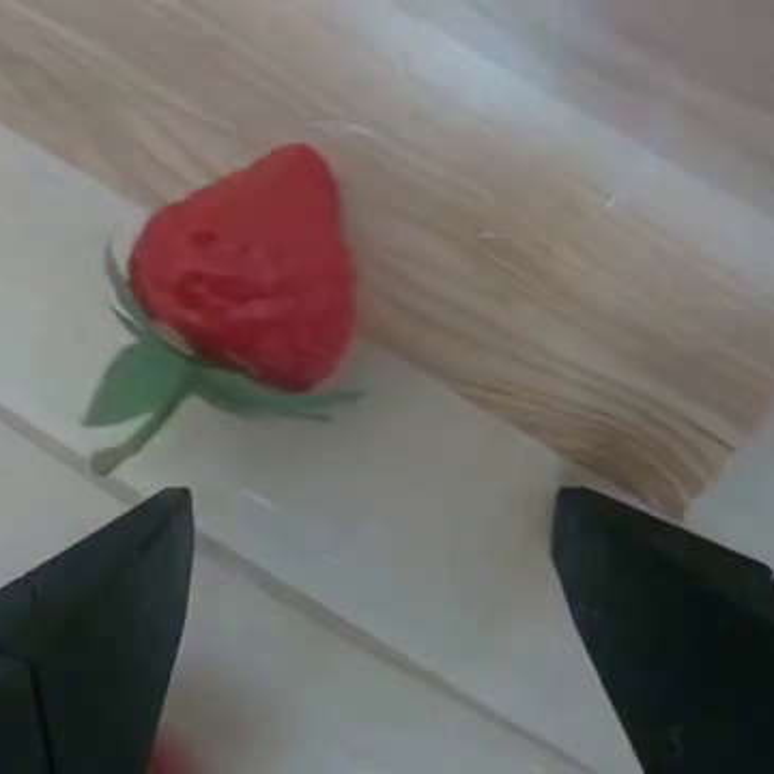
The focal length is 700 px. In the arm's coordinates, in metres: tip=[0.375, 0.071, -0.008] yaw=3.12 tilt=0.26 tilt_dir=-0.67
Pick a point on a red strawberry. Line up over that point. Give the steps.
Red strawberry: at (241, 269)
Spot straight below the gripper: (379, 498)
Gap right in the image ≈ -0.019 m
Gap up in the image ≈ 0.037 m
Image right, in the arm's axes = (cos(yaw), sin(yaw)) = (cos(3.12), sin(3.12)) = (-1.000, 0.022)
Image up, in the arm's axes = (-sin(yaw), cos(yaw)) = (-0.022, -1.000)
Move = gap right × image right + gap up × image up = -0.019 × (-1.000, 0.022) + 0.037 × (-0.022, -1.000) = (0.018, -0.037) m
Goal = tip + move = (0.375, 0.071) + (0.018, -0.037) = (0.393, 0.034) m
Distance to move = √(0.018² + (-0.037)²) = 0.041 m
Already lined up (within 0.02 m)? 0.041 ≥ 0.02, so no
